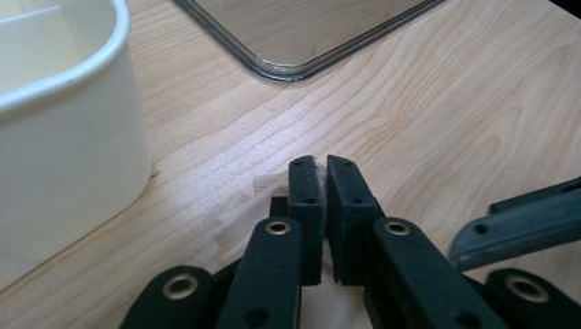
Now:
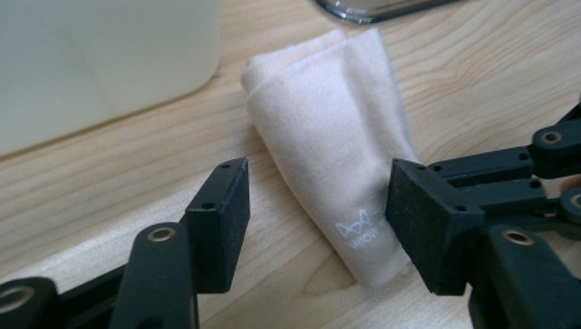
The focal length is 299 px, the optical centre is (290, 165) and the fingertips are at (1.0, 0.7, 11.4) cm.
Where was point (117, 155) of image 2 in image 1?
[51, 308]
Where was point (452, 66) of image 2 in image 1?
[385, 110]
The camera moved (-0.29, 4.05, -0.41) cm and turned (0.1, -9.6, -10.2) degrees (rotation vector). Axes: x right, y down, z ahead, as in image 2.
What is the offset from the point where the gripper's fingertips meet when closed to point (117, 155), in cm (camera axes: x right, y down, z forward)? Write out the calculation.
Match in image 1: (51, 308)
Lens distortion: small
Corrected for the turn = (51, 308) rotated by (-0.1, 9.6, 10.2) degrees = (106, 257)
Disparity in y = 257 - 155 = 102 px
Pixels from centre = 257 - 165 = 92 px
Depth = (focal length · move down - pixels from centre · move ahead) / disparity = (299 · 4.05 - 92 · (-0.41)) / 102 = (1210.95 - (-37.72)) / 102 = 1248.67 / 102 = 12.2 cm
Right of the camera = (x - centre x) · depth / focal length = (117 - 290) · 12.2 / 299 = -7.1 cm
Down from the camera = (y - centre y) · depth / focal length = (155 - 165) · 12.2 / 299 = -0.4 cm
From the fingertips = (right, down, depth) - fingertips = (-7.1, -0.4, 12.2) - (1.0, 0.7, 11.4) = (-8.1, -1.1, 0.8) cm
Between the fingers? no
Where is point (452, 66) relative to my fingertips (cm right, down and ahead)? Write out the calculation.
Match in image 1: (385, 110)
Lens distortion: small
Corrected for the turn = (385, 110) rotated by (-0.1, 9.6, 10.2) degrees = (453, 130)
Disparity in y = 130 - 66 = 64 px
Pixels from centre = 130 - 165 = -35 px
Depth = (focal length · move down - pixels from centre · move ahead) / disparity = (299 · 4.05 - (-35) · (-0.41)) / 64 = (1210.95 - 14.35) / 64 = 1196.6 / 64 = 18.7 cm
Right of the camera = (x - centre x) · depth / focal length = (452 - 290) · 18.7 / 299 = 10.1 cm
Down from the camera = (y - centre y) · depth / focal length = (66 - 165) · 18.7 / 299 = -6.2 cm
From the fingertips = (right, down, depth) - fingertips = (10.1, -6.2, 18.7) - (1.0, 0.7, 11.4) = (9.1, -6.9, 7.3) cm
Between the fingers? no
